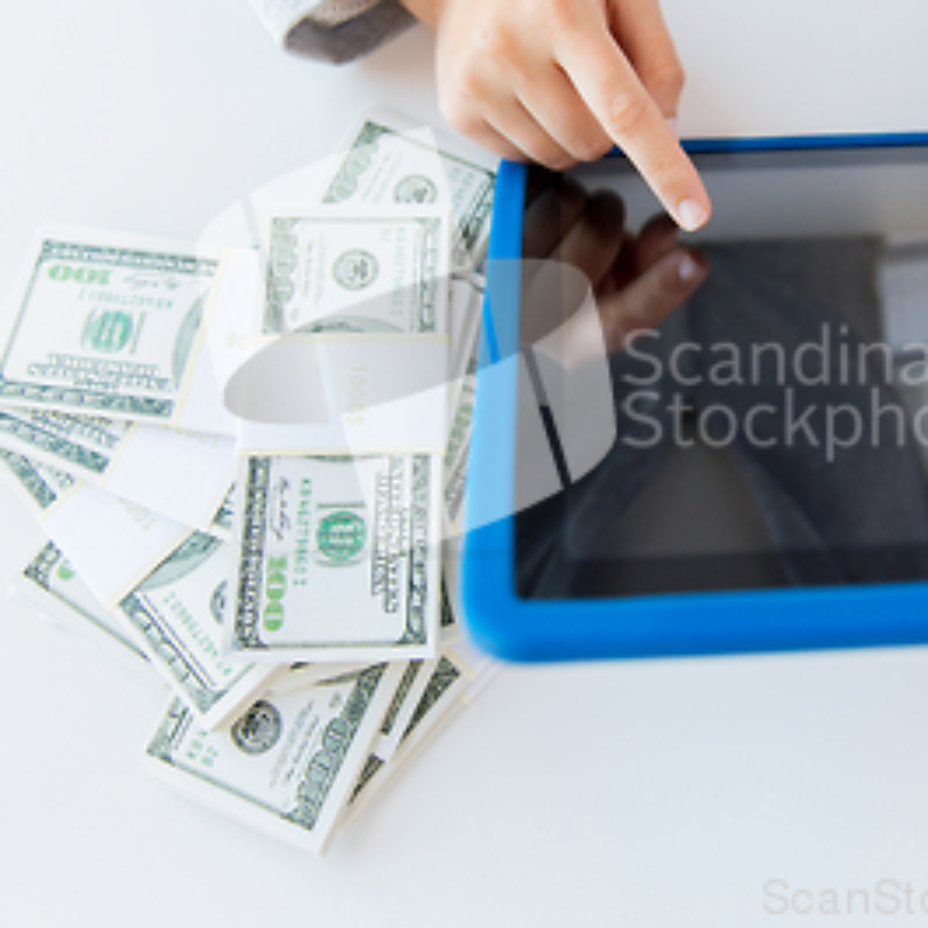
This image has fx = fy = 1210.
### Are the camera and the us dollar bill located at (281, 754) less than 88 cm apart? Yes or no?
Yes

### camera to the blue tablet case distance pls
Reply in plain English.
Somewhere near 30.4 cm.

### Estimate the distance from the camera to the tablet pc. Reply in plain English.
36.1 cm.

### From where this photo was taken, how far away is the hundred dollar bill located at (106, 453)? Reply in plain English.
44.3 cm from the camera.

### Between the stack of money located at (260, 467) and point (113, 50), which is nearer the lens? Reply in plain English.
It's the stack of money located at (260, 467).

### Checking: how far is point (667, 730) from my camera right now? Reply in plain English.
It's about 40.7 cm away.

